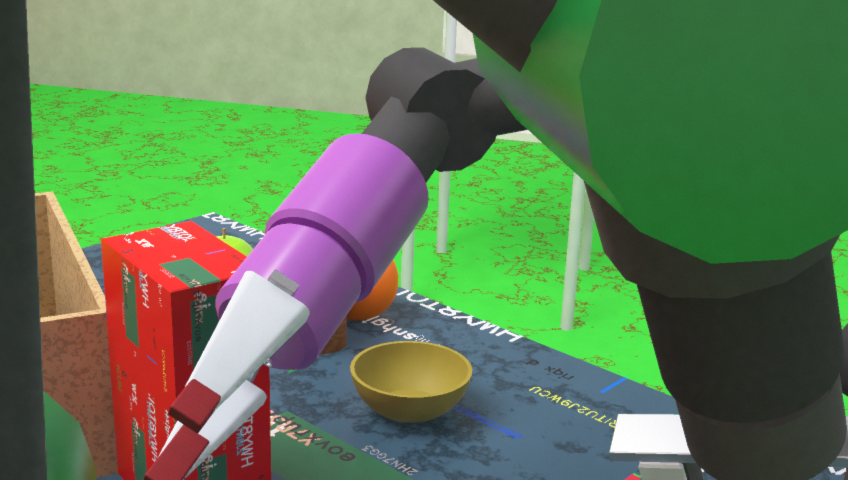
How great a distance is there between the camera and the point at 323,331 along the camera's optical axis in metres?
0.531

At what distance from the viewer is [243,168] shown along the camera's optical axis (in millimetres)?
3609

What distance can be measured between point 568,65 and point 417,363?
2.060ft

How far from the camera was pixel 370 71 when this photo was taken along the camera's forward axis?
13.907 ft

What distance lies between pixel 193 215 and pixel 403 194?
2.674m

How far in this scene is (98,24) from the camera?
14.569ft

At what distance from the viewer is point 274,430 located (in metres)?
0.818

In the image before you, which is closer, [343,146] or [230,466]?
[343,146]

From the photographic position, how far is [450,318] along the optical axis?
1.012m

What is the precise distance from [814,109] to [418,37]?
12.920 ft

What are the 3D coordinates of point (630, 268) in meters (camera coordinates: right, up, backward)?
(0.065, -0.009, -0.349)

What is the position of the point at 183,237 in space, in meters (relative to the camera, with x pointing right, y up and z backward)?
(-0.152, 0.002, -0.702)

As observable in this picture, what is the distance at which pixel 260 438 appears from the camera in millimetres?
695

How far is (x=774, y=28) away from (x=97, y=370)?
1.843 feet

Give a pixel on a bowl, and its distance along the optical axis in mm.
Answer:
(410,378), 880 mm

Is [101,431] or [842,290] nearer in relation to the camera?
[101,431]

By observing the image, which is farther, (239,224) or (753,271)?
(239,224)

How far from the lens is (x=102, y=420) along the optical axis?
740mm
